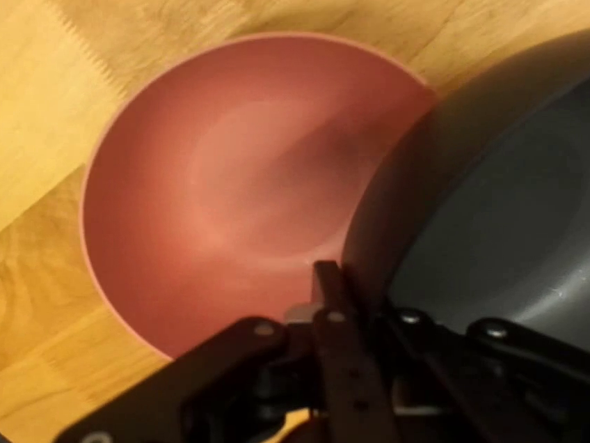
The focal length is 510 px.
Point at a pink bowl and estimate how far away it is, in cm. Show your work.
Location: (245, 144)
Edge pixels: (137, 334), (319, 34)
Span in the image = sqrt((319 - 137)^2 + (334 - 34)^2) = 351 px
Actual span ≈ 17.0 cm
Depth = focal length * actual span / span in the image = 510 * 17.0 / 351 = 24.7 cm
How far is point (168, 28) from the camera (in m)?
0.25
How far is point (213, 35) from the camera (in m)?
0.25
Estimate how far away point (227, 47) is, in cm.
21.7
